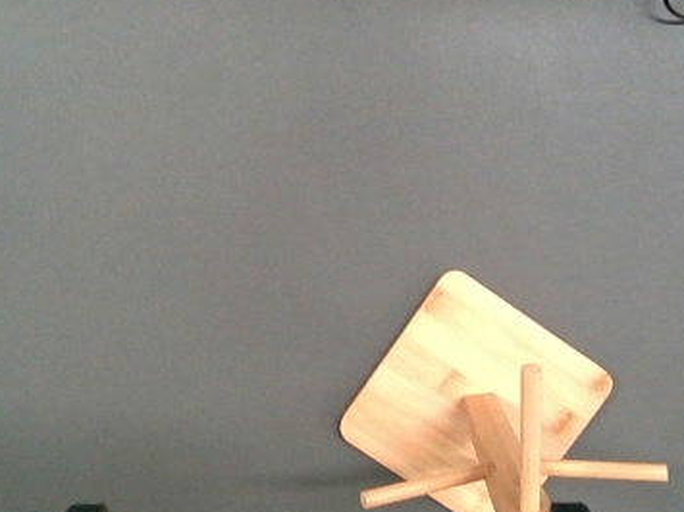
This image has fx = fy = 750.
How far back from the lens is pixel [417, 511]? About 60.1 centimeters.
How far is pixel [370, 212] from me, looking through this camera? About 58.2 centimeters.
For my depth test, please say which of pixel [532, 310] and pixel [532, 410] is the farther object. Pixel [532, 310].
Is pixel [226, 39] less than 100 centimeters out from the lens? Yes.
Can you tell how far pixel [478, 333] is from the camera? About 58.0 centimeters.
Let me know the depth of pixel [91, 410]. About 60.5 centimeters.
